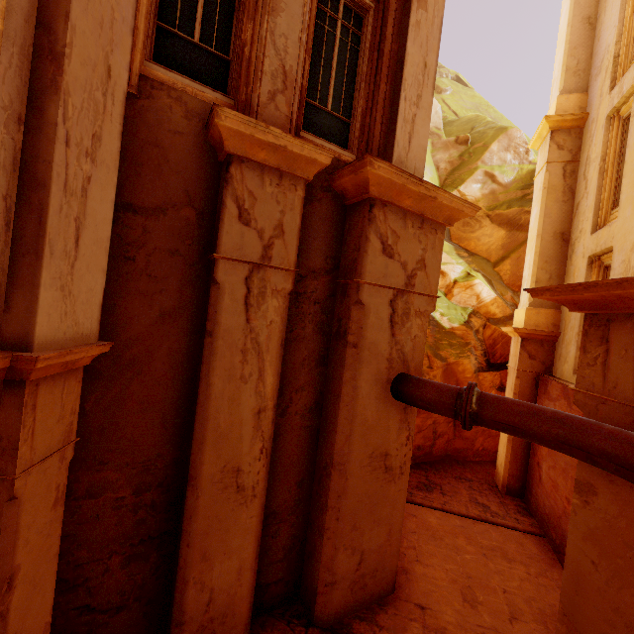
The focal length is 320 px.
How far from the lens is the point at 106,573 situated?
4.13 metres

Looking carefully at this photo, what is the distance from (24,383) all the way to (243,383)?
2495 mm

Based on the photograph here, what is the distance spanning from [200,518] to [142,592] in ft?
4.30

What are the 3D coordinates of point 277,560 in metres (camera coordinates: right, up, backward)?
(-0.67, -4.17, -5.43)

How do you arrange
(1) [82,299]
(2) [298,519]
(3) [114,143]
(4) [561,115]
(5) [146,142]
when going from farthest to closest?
1. (4) [561,115]
2. (2) [298,519]
3. (5) [146,142]
4. (3) [114,143]
5. (1) [82,299]

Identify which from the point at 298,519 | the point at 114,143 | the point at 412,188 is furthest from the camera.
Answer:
the point at 298,519

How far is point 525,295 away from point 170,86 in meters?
11.5

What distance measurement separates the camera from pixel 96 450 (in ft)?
13.1

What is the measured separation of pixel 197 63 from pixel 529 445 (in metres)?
12.9

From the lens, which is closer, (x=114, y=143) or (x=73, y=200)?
(x=73, y=200)

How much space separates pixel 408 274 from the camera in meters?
5.69

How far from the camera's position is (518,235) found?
17953mm

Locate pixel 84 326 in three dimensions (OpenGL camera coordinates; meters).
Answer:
(-2.07, -0.08, -2.82)

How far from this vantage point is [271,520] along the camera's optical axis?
5.32 metres

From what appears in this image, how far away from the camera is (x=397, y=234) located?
18.0 feet

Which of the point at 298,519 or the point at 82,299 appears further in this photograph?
the point at 298,519

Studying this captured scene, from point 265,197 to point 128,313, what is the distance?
2.40m

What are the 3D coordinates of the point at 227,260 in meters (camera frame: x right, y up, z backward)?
(-1.21, 0.77, -4.29)

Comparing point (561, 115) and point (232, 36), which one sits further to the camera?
point (561, 115)

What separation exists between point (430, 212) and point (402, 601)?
7.24 meters

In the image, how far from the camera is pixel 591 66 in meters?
10.0

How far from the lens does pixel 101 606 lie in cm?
413

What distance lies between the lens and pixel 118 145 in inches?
118
